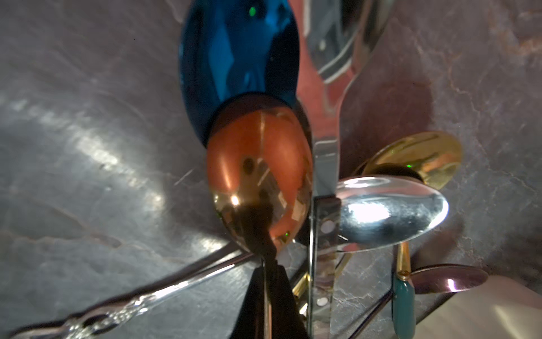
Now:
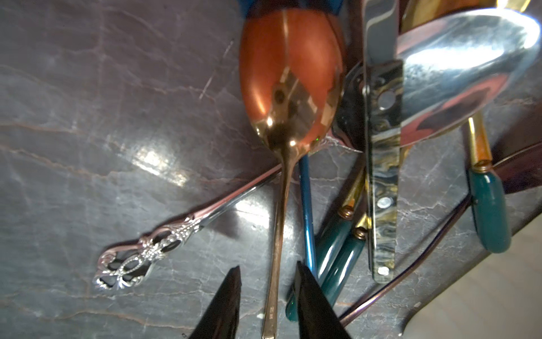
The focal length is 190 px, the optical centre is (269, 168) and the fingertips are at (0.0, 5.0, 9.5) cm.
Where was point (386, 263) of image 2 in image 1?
out of view
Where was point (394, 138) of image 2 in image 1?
[332, 254]
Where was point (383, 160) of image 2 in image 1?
[323, 269]
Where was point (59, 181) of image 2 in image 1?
out of view
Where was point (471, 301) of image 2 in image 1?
out of view
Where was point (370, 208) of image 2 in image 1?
[312, 304]
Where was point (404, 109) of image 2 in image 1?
[340, 234]
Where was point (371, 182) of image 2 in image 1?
[313, 286]
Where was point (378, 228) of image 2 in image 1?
[315, 322]
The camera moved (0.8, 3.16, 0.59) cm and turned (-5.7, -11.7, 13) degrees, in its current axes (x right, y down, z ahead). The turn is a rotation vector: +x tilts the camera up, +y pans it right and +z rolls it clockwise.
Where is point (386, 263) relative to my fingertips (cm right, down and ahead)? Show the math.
Same point in image 1: out of view, so can't triangulate
Depth ≈ 11.0 cm
Right of the camera ≈ 6.8 cm
Down from the camera ≈ 5.2 cm
From the fingertips = (right, down, depth) − fingertips = (6.8, 5.2, 11.0) − (0.0, 5.0, 9.5) = (6.8, 0.2, 1.5) cm
Would closing now pinch that exact spot? no
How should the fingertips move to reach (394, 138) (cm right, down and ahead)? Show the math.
Same point in image 1: (332, 254)
Lens distortion: small, but non-square pixels can throw off triangulation
Depth ≈ 8.1 cm
Right of the camera = (x − centre x) × depth ÷ focal length = (394 − 269) × 8.1 ÷ 190 = 5.3 cm
Down from the camera = (y − centre y) × depth ÷ focal length = (138 − 168) × 8.1 ÷ 190 = -1.3 cm
From the fingertips = (right, down, depth) − fingertips = (5.3, -1.3, 8.1) − (0.0, 5.0, 9.5) = (5.3, -6.3, -1.4) cm
Would closing now pinch that exact spot? no
